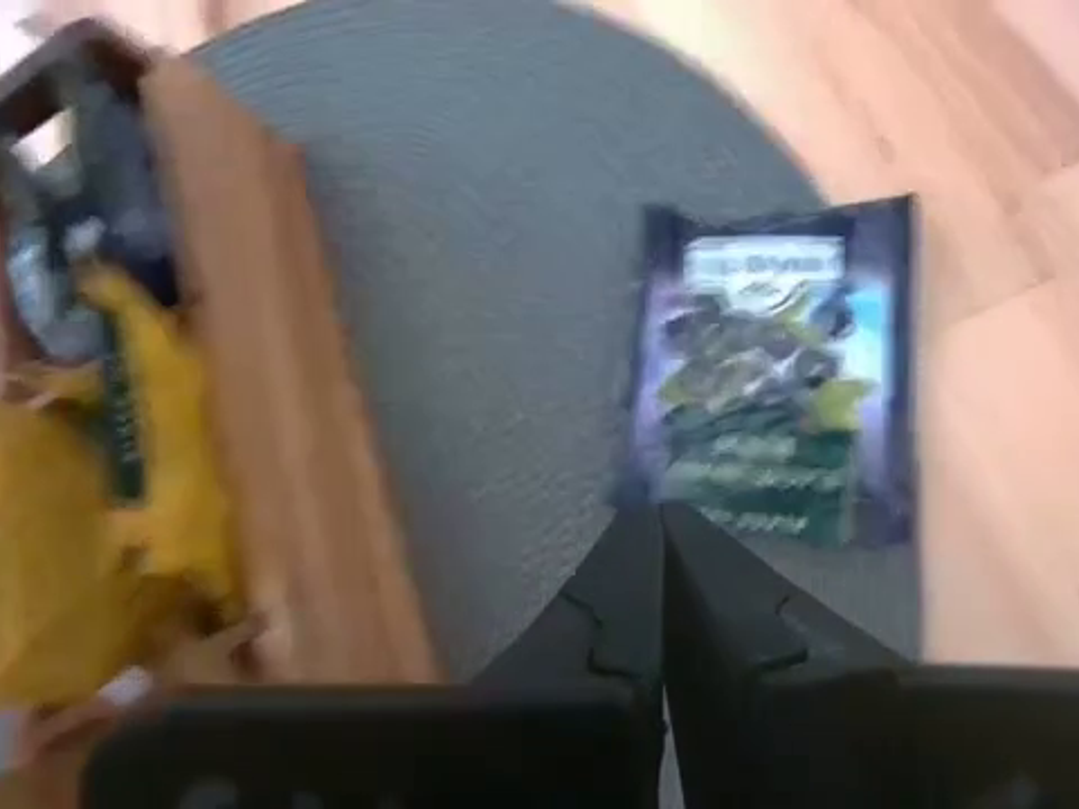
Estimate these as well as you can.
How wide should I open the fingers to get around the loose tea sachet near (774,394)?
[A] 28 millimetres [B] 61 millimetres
B
